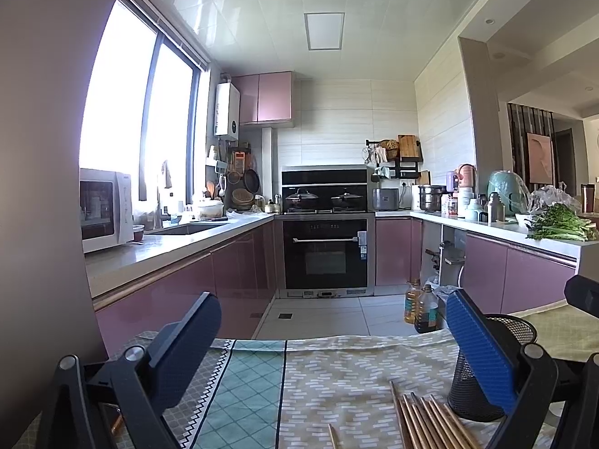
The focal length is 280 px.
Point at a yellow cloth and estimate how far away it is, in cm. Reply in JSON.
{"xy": [558, 325], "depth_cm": 33.5}
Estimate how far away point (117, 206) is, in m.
0.683
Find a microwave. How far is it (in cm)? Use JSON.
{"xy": [104, 192], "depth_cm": 63.1}
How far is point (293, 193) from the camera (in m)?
2.719
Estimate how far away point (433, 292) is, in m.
1.729
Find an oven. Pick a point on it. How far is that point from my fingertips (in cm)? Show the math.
Where the fingertips would meet: at (332, 287), depth ≈ 13.1 cm
Oven: at (326, 258), depth ≈ 244.8 cm
Ahead = object depth - fingertip depth = 244.8 - 13.1 = 231.7 cm
Right of the fingertips ≈ -5.8 cm
Down from the fingertips ≈ 34.9 cm
Straight-line distance = √(ahead² + right² + down²) = √(231.7² + (-5.8)² + 34.9²) = 234.4 cm
